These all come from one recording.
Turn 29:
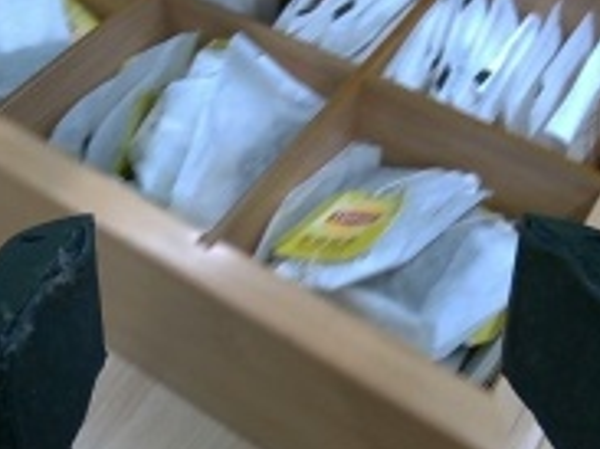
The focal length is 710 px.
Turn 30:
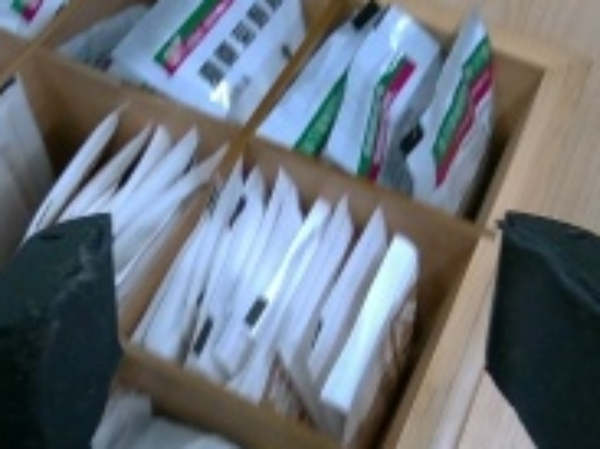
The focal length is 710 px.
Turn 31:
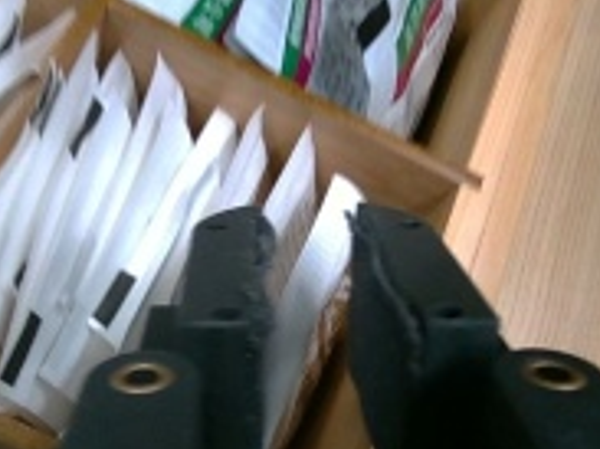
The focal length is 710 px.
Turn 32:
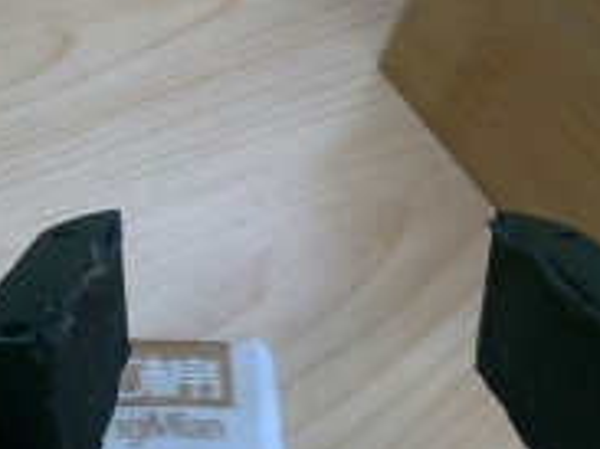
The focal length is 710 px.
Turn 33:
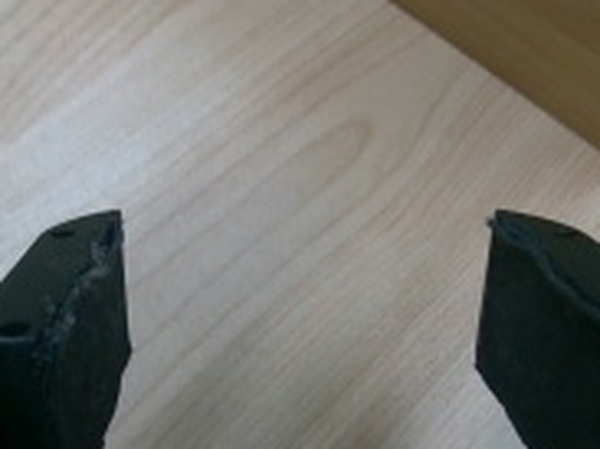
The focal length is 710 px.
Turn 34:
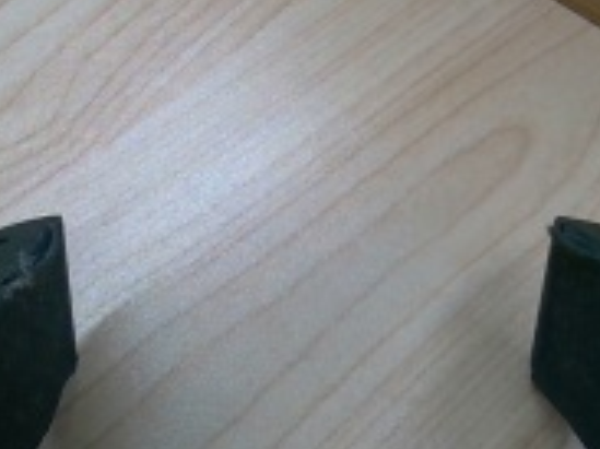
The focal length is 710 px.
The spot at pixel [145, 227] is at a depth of 111 millimetres.
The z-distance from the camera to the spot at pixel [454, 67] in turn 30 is 206 millimetres.
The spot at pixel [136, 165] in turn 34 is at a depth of 117 millimetres.
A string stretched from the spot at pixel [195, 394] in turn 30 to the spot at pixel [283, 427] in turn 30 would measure 21 millimetres.
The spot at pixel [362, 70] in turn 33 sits 156 millimetres from the camera.
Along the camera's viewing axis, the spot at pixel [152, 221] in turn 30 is 177 millimetres out.
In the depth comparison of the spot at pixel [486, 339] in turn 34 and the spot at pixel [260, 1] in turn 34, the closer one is the spot at pixel [486, 339] in turn 34.
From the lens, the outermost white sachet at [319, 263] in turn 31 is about 108 millimetres away.
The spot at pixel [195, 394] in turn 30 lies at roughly 155 millimetres from the camera.
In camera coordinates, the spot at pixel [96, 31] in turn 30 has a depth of 227 millimetres.
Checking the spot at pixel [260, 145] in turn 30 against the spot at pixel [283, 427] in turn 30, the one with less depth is the spot at pixel [283, 427] in turn 30.
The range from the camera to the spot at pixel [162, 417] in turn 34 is 96 millimetres.
